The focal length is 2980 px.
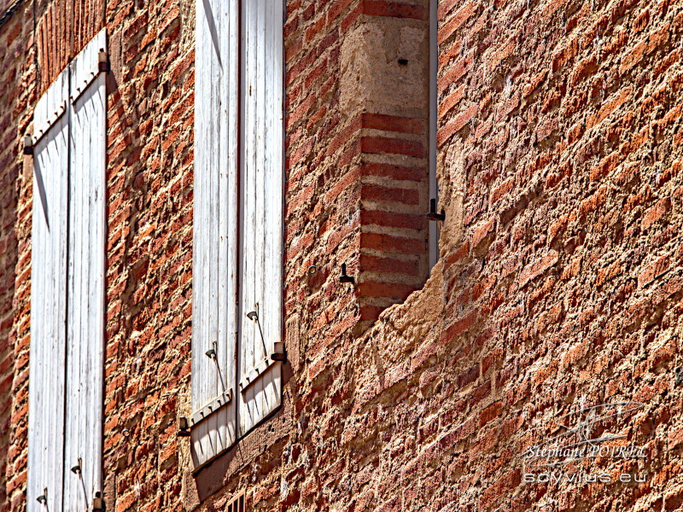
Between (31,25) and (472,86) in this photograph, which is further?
(31,25)

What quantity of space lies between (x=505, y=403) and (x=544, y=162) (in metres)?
0.75

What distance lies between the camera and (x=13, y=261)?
1742 cm

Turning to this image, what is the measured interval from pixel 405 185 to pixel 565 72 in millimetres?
2125

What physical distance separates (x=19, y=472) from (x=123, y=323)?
2154mm

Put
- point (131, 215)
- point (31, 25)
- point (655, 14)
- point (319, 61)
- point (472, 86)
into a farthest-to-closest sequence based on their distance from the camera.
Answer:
point (31, 25)
point (131, 215)
point (319, 61)
point (472, 86)
point (655, 14)

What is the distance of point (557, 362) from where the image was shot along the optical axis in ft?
28.9

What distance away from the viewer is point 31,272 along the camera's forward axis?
16.8 m

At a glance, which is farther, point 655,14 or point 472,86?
point 472,86

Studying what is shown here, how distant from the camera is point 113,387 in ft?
48.0

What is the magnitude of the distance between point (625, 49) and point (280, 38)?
156 inches

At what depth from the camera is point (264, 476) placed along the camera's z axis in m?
11.9

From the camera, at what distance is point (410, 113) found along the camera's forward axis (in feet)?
37.1

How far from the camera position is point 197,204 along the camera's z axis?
13.5m

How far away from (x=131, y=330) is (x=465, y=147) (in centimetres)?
469

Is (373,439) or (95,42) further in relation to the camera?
(95,42)

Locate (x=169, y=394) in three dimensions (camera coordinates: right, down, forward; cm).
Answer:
(-79, 63, 1361)

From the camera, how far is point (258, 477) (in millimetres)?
12029

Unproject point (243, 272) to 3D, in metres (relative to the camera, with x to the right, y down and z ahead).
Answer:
(-0.41, 0.07, 12.66)

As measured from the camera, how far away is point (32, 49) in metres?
17.7

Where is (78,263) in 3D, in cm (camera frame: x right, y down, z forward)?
(-138, 4, 1563)

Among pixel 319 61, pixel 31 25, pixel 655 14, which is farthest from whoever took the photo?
pixel 31 25

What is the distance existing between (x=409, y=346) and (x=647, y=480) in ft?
7.90
